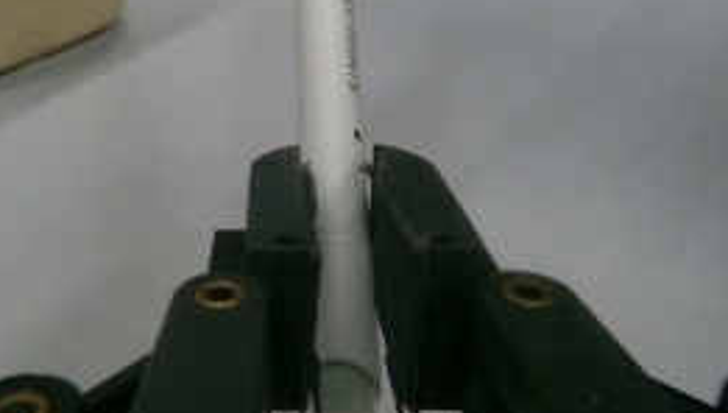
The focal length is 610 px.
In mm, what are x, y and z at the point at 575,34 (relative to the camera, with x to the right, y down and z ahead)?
(94, -78, 284)

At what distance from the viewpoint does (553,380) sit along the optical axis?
6.0 cm

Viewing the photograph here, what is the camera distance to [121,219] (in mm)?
183

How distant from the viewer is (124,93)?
21.9 cm

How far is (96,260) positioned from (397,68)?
14.3cm

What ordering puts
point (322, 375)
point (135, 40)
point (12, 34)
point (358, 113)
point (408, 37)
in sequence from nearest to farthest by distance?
point (322, 375)
point (358, 113)
point (12, 34)
point (135, 40)
point (408, 37)

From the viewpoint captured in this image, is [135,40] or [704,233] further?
[135,40]

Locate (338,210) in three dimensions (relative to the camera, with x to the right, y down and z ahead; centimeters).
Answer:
(-0.4, 0.1, 9.6)

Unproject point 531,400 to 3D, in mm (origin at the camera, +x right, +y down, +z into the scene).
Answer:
(15, 18, 60)

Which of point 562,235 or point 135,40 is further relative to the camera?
point 135,40

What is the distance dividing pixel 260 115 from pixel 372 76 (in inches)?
2.02

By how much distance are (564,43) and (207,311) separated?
251mm

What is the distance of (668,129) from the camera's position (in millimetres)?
249

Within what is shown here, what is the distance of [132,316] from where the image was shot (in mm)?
163

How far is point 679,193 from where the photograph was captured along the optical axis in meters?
0.227

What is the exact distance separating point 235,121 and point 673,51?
0.649 ft

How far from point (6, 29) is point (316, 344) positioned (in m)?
0.186

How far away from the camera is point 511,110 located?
0.800 ft

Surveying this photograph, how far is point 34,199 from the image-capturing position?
182 millimetres

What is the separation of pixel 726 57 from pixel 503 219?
0.512 ft

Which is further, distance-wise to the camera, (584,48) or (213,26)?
(584,48)

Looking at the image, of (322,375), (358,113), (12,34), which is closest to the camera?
(322,375)

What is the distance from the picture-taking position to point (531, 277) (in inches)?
3.01
